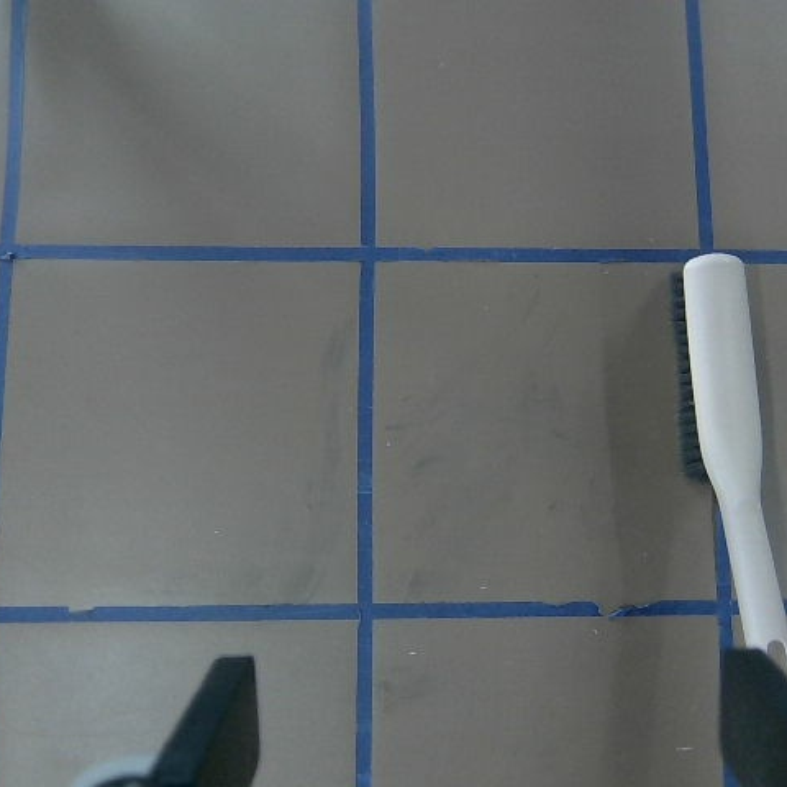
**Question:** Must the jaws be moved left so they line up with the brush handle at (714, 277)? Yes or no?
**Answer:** No.

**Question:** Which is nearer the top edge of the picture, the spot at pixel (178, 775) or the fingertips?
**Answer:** The fingertips.

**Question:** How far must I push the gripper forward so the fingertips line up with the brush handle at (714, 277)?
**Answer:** About 325 millimeters.

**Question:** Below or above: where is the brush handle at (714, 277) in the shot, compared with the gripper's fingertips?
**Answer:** Above.

